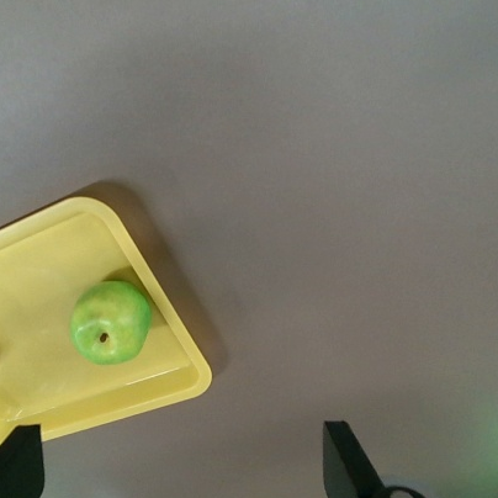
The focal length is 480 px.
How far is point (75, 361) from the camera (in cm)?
56.4
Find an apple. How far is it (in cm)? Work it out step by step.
Pixel: (111, 314)
Opposite edges: (110, 281), (110, 364)
Size in the image = 364 - 281 = 83 px
Real size: about 8.1 cm
Depth = focal length * real size / size in the image = 480 * 8.1 / 83 = 46.8 cm
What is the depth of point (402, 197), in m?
0.440
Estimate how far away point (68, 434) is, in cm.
63.0
